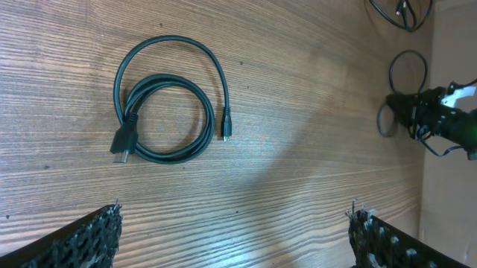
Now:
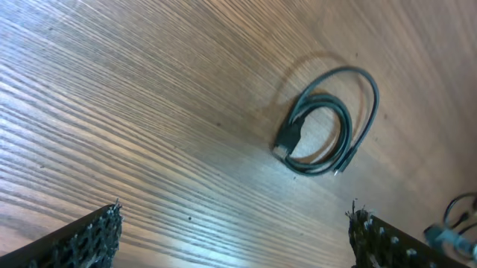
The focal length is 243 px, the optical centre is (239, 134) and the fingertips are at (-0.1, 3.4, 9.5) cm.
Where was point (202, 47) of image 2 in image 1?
out of view
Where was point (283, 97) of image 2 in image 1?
[106, 102]
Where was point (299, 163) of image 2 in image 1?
[177, 151]
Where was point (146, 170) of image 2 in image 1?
out of view
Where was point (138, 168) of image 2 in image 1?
out of view
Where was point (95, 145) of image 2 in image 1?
out of view
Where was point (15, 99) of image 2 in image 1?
out of view
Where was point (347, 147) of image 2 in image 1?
[217, 110]
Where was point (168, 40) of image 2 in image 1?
out of view
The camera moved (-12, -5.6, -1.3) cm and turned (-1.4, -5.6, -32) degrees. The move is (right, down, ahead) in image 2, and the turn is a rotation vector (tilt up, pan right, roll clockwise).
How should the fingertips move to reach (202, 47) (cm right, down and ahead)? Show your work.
Match in image 1: out of view, so can't triangulate
Depth ≈ 21.2 cm
Right of the camera = (x - centre x) · depth / focal length = (202 - 239) · 21.2 / 243 = -3.2 cm
Down from the camera = (y - centre y) · depth / focal length = (47 - 134) · 21.2 / 243 = -7.6 cm
Offset = (right, down, depth) - fingertips = (-3.2, -7.6, 21.2) - (-0.1, 3.4, 9.5) = (-3.1, -11.0, 11.7) cm
Would the fingertips close on that exact spot? no
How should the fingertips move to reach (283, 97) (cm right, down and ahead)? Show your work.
Match in image 1: (106, 102)
Lens distortion: small
Corrected for the turn = (106, 102) rotated by (1.4, 5.6, 32) degrees = (170, 41)
Parallax in x = 170 - 283 = -113 px
Pixels from centre = 170 - 239 = -69 px
Depth = (focal length · move right - pixels from centre · move ahead) / parallax = (243 · (-12) - (-69) · (-1.3)) / (-113) = (-2916 - 89.7) / (-113) = -3005.7 / (-113) = 26.6 cm
Right of the camera = (x - centre x) · depth / focal length = (283 - 239) · 26.6 / 243 = 4.8 cm
Down from the camera = (y - centre y) · depth / focal length = (97 - 134) · 26.6 / 243 = -4.1 cm
Offset = (right, down, depth) - fingertips = (4.8, -4.1, 26.6) - (-0.1, 3.4, 9.5) = (4.9, -7.5, 17.1) cm
Would the fingertips close on that exact spot? no
